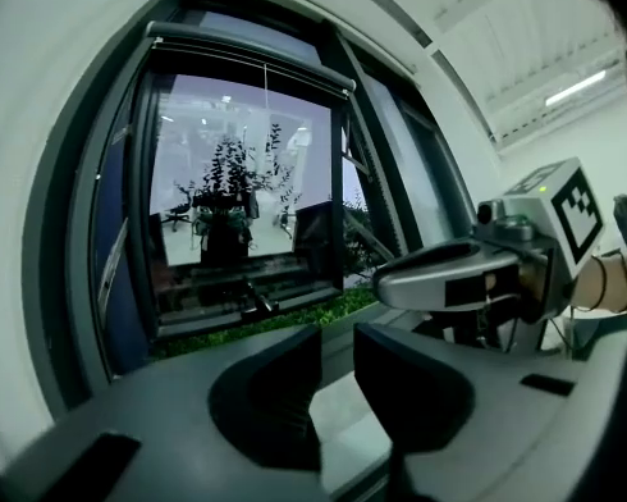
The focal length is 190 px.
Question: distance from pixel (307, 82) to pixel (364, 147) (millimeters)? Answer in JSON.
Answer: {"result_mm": 289}

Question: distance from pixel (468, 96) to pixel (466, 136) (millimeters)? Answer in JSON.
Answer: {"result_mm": 1345}

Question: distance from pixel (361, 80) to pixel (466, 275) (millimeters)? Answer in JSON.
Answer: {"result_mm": 822}

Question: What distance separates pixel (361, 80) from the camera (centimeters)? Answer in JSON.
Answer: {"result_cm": 56.0}

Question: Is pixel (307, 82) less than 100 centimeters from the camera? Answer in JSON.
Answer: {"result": true}

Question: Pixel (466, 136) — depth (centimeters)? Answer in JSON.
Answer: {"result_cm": 86.3}

